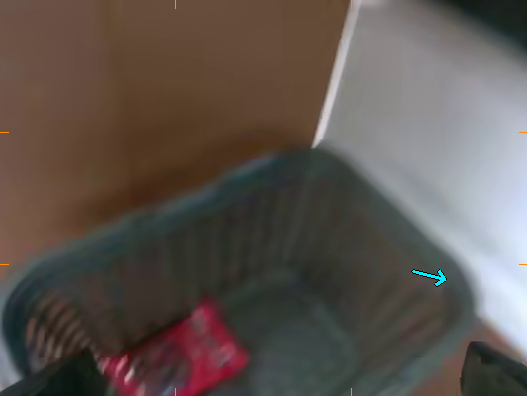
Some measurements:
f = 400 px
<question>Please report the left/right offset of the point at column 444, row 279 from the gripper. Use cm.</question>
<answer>right: 18.3 cm</answer>
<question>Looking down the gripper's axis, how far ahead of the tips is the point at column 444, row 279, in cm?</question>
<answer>31.4 cm</answer>
